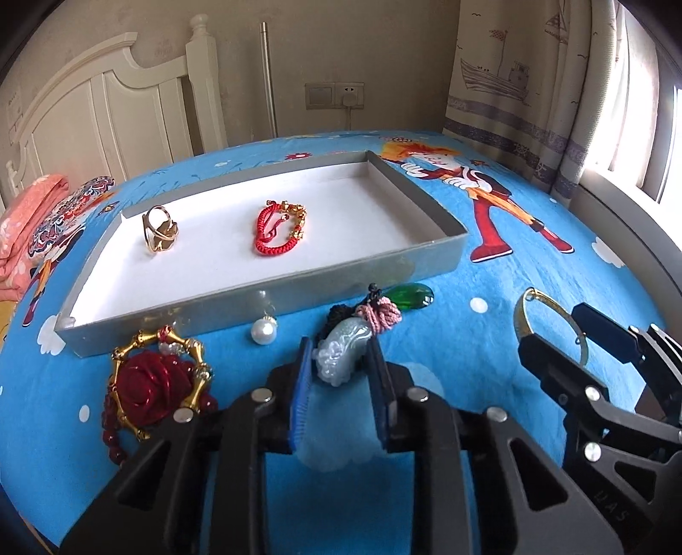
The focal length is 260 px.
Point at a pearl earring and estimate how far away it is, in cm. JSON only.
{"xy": [263, 331], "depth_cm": 13.2}
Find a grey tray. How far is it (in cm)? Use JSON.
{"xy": [451, 252], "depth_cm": 15.9}
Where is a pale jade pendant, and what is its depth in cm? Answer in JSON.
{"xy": [341, 354], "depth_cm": 11.4}
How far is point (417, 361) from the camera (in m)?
0.128
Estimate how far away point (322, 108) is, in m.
0.682
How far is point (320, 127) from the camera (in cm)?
72.7
